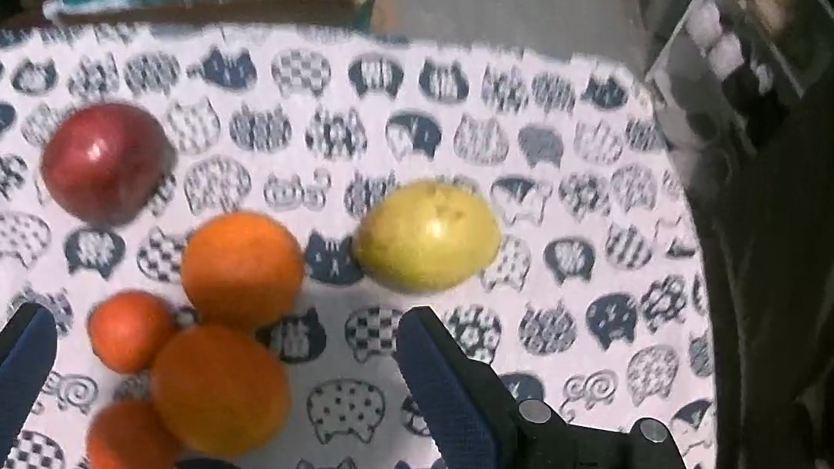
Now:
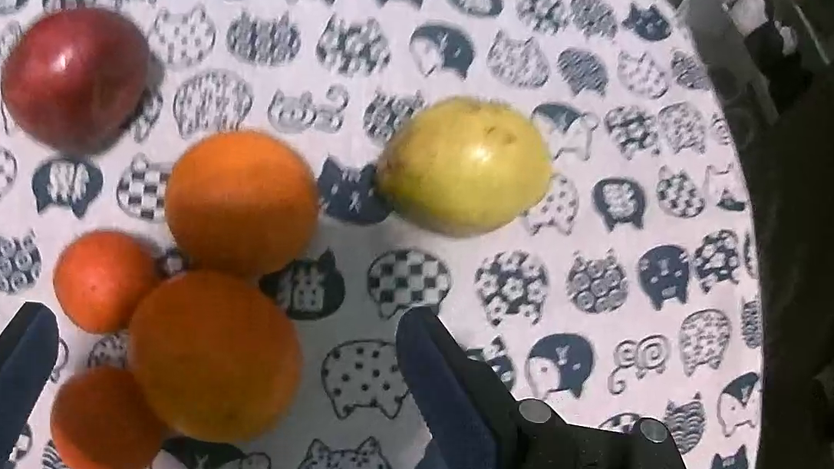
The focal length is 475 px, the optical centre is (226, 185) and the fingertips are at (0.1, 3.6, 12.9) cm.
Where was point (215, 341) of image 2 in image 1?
[220, 377]
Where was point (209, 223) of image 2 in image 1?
[215, 285]
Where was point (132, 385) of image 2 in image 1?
[152, 415]
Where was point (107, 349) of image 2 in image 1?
[130, 387]
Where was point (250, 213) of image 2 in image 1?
[248, 276]
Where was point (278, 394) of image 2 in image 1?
[272, 420]
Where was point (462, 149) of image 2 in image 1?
[420, 224]
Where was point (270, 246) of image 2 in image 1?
[264, 304]
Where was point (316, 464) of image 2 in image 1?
out of view
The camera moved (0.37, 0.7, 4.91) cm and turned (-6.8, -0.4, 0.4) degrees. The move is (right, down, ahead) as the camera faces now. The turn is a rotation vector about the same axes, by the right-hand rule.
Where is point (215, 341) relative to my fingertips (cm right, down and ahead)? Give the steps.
In image 1: (220, 377)
Lens distortion: too large to triangulate
Depth ~ 14.7 cm
Right of the camera ~ -0.3 cm
Down from the camera ~ 5.0 cm
From the fingertips = (right, down, depth) - fingertips = (-0.3, 5.0, 14.7) - (0.1, 3.6, 12.9) = (-0.4, 1.4, 1.8) cm
Would the fingertips close on that exact spot? maybe
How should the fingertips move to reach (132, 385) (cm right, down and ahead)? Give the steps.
In image 1: (152, 415)
Lens distortion: too large to triangulate
Depth ~ 16.3 cm
Right of the camera ~ -3.5 cm
Down from the camera ~ 7.4 cm
From the fingertips = (right, down, depth) - fingertips = (-3.5, 7.4, 16.3) - (0.1, 3.6, 12.9) = (-3.6, 3.8, 3.4) cm
Would the fingertips close on that exact spot? no
